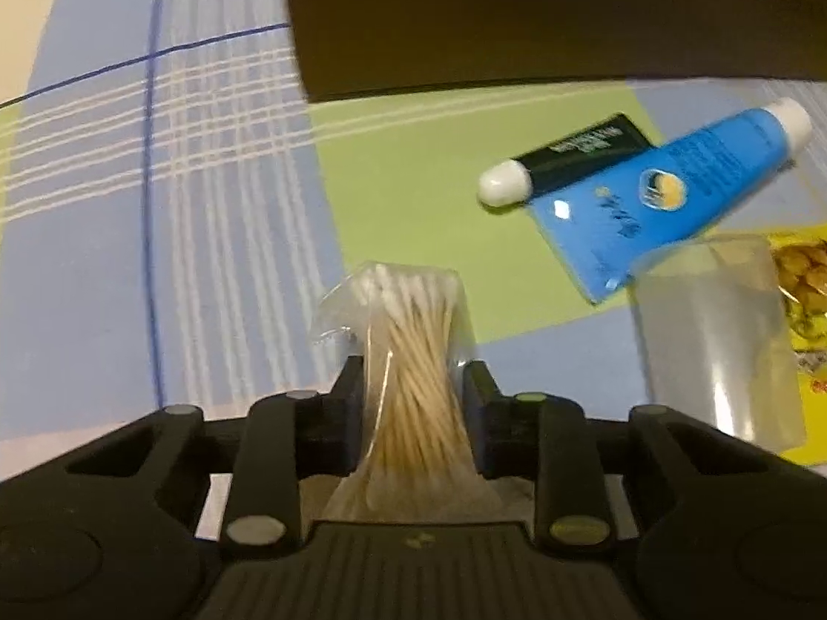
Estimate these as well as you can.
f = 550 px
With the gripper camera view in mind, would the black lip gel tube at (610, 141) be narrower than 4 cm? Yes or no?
Yes

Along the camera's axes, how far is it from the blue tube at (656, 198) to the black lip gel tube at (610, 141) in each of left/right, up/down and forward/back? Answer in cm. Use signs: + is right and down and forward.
-1.2, -2.3, +1.6

